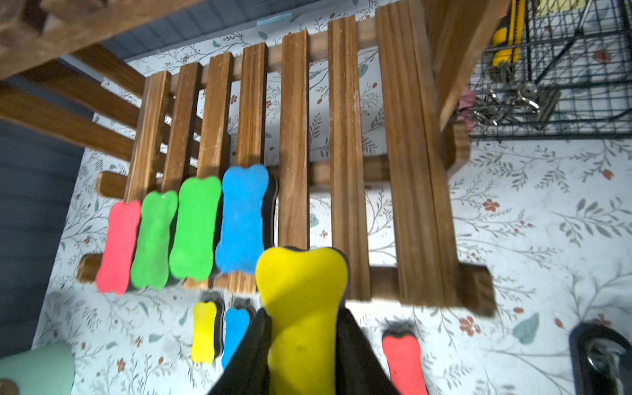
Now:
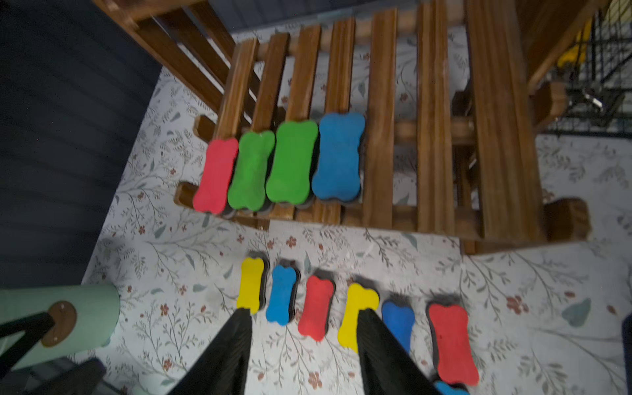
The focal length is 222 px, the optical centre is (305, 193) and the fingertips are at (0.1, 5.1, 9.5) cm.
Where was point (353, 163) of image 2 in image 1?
[256, 229]
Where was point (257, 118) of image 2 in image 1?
[168, 169]
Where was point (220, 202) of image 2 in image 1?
[123, 281]
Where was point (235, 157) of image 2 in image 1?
[138, 225]
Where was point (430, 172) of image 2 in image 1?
[344, 227]
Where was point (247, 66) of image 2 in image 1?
[158, 104]
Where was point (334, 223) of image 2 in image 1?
[251, 292]
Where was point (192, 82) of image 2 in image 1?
[82, 139]
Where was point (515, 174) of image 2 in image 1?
[430, 228]
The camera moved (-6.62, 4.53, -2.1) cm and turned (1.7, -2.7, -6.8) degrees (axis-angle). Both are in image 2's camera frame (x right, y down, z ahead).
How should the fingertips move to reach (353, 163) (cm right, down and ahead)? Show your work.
Same point in image 1: (256, 229)
Lens distortion: small
Without the rotation = (256, 229) rotated by (-1.7, 2.7, 6.8) degrees = (262, 230)
Disparity in x = 262 - 353 = -91 px
Pixels from centre = 262 - 305 = -43 px
Depth = (focal length * move right - pixels from centre * move ahead) / disparity = (222 * (-6.62) - (-43) * (-2.1)) / (-91) = (-1469.64 - 90.3) / (-91) = -1559.94 / (-91) = 17.1 cm
Right of the camera ~ 3.7 cm
Down from the camera ~ -2.1 cm
Offset = (right, down, depth) - fingertips = (3.7, -2.1, 17.1) - (0.1, 5.1, 9.5) = (3.6, -7.2, 7.6) cm
Between the fingers? no
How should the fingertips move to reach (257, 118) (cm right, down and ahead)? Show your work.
Same point in image 1: (168, 169)
Lens distortion: small
Without the rotation = (168, 169) rotated by (-1.7, 2.7, 6.8) degrees = (186, 161)
Disparity in x = 186 - 257 = -71 px
Pixels from centre = 186 - 305 = -119 px
Depth = (focal length * move right - pixels from centre * move ahead) / disparity = (222 * (-6.62) - (-119) * (-2.1)) / (-71) = (-1469.64 - 249.9) / (-71) = -1719.54 / (-71) = 24.2 cm
Right of the camera ~ -5.3 cm
Down from the camera ~ -7.6 cm
Offset = (right, down, depth) - fingertips = (-5.3, -7.6, 24.2) - (0.1, 5.1, 9.5) = (-5.4, -12.7, 14.7) cm
Between the fingers? no
